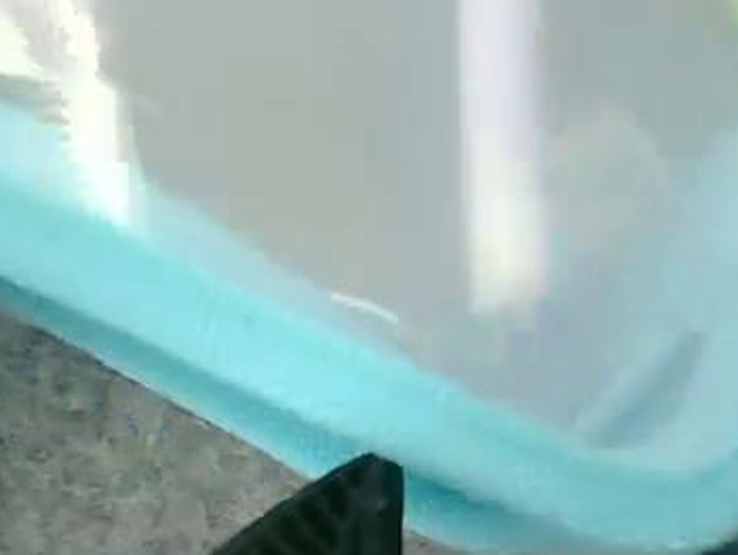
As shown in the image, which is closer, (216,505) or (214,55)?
(214,55)

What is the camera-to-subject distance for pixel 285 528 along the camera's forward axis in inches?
4.45

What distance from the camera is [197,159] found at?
0.687ft

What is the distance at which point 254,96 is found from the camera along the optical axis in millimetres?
210

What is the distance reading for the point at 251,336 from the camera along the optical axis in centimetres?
13.1

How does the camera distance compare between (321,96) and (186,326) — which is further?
(321,96)

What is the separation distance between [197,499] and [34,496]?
0.043 m

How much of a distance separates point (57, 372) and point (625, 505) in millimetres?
174

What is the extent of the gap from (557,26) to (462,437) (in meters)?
0.116

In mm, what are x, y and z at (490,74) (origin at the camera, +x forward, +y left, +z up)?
(208, -26, 44)

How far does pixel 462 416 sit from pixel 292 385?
0.023 meters

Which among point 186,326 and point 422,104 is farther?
point 422,104

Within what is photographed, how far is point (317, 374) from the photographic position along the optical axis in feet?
0.417

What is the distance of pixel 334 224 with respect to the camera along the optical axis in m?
0.216

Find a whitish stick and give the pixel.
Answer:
(500, 98)

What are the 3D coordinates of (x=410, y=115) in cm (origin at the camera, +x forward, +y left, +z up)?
(20.9, -0.9, 3.5)

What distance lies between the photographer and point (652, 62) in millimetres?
210

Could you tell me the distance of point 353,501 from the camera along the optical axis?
0.120m
